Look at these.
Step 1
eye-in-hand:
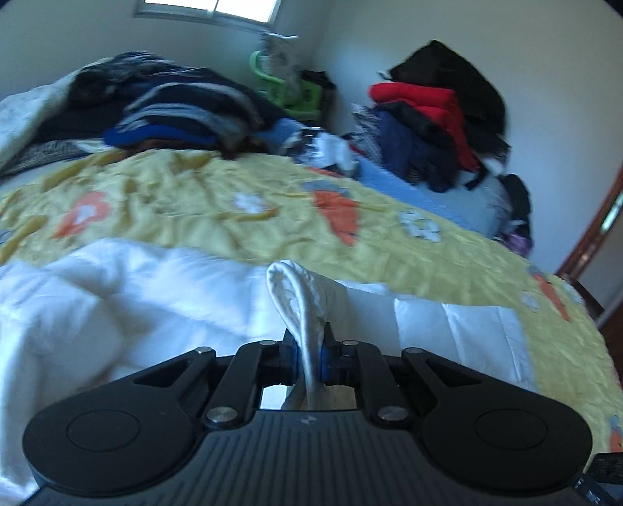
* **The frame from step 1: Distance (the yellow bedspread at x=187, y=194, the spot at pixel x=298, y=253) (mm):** 182
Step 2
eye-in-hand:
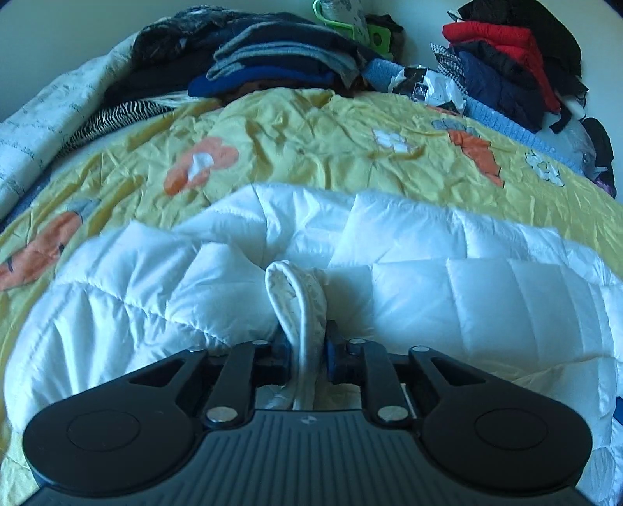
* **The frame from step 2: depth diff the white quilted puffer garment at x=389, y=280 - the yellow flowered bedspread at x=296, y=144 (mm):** -152
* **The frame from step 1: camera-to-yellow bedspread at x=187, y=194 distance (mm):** 386
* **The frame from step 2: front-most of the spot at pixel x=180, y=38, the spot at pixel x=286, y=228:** spot at pixel x=286, y=228
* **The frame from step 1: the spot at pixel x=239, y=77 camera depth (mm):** 1844
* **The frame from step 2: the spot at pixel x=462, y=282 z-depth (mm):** 154
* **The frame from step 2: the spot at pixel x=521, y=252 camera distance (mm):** 198
